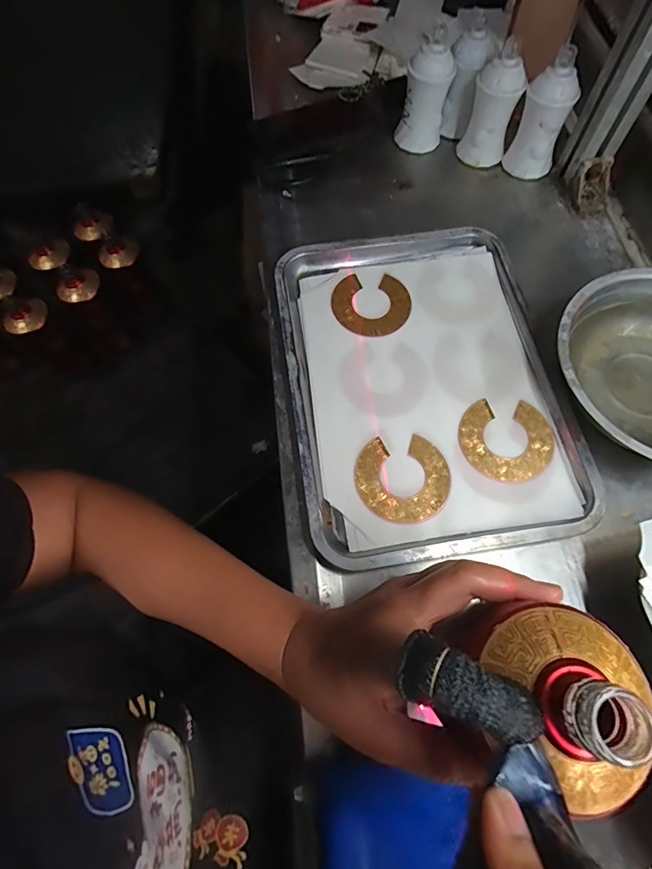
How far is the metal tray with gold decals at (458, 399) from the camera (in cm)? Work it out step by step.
Opposite edges: (414, 234), (461, 557)
Real size ≈ 32.0 cm
Size in the image = sqrt((461 - 414)^2 + (557 - 234)^2) = 326 px
Focal length ≈ 430 px
Distance from the camera = focal length * real size / size in the image = 430 * 32.0 / 326 = 42.2 cm
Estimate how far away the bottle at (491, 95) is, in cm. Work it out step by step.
Opposite edges: (516, 41), (472, 167)
Real size ≈ 15.9 cm
Size in the image = sqrt((516 - 472)^2 + (167 - 41)^2) = 133 px
Distance from the camera = focal length * real size / size in the image = 430 * 15.9 / 133 = 51.4 cm
